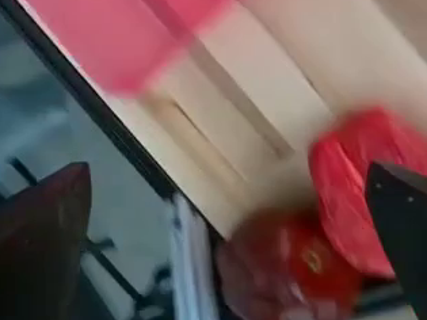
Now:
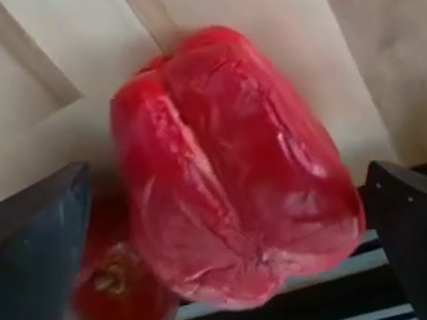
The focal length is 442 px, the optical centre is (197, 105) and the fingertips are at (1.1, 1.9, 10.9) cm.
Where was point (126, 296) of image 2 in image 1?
[321, 272]
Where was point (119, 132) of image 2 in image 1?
[314, 173]
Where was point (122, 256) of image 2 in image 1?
[318, 245]
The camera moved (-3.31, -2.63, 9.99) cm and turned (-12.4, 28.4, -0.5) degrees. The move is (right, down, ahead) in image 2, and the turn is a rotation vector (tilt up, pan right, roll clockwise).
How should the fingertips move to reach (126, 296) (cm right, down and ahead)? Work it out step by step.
Match in image 1: (321, 272)
Lens distortion: small
With the camera's turn undone = (321, 272) rotated by (12.4, -28.4, 0.5) degrees = (95, 167)
Disparity in y = 167 - 296 = -129 px
Pixels from centre = 167 - 105 = 62 px
Depth = (focal length * move down - pixels from centre * move ahead) / disparity = (442 * (-2.63) - 62 * 9.99) / (-129) = (-1162.46 - 619.38) / (-129) = -1781.84 / (-129) = 13.8 cm
Right of the camera = (x - centre x) * depth / focal length = (126 - 197) * 13.8 / 442 = -2.2 cm
Down from the camera = (y - centre y) * depth / focal length = (296 - 105) * 13.8 / 442 = 6.0 cm
Offset = (right, down, depth) - fingertips = (-2.2, 6.0, 13.8) - (1.1, 1.9, 10.9) = (-3.3, 4.1, 2.9) cm
Would closing now pinch that exact spot? no
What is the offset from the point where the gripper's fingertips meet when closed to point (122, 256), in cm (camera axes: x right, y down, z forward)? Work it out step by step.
Match in image 1: (318, 245)
Lens distortion: small
With the camera's turn undone = (318, 245) rotated by (12.4, -28.4, 0.5) degrees = (92, 143)
Disparity in y = 143 - 256 = -113 px
Pixels from centre = 143 - 105 = 38 px
Depth = (focal length * move down - pixels from centre * move ahead) / disparity = (442 * (-2.63) - 38 * 9.99) / (-113) = (-1162.46 - 379.62) / (-113) = -1542.08 / (-113) = 13.6 cm
Right of the camera = (x - centre x) * depth / focal length = (122 - 197) * 13.6 / 442 = -2.3 cm
Down from the camera = (y - centre y) * depth / focal length = (256 - 105) * 13.6 / 442 = 4.6 cm
Offset = (right, down, depth) - fingertips = (-2.3, 4.6, 13.6) - (1.1, 1.9, 10.9) = (-3.4, 2.7, 2.7) cm
Would closing now pinch that exact spot? no
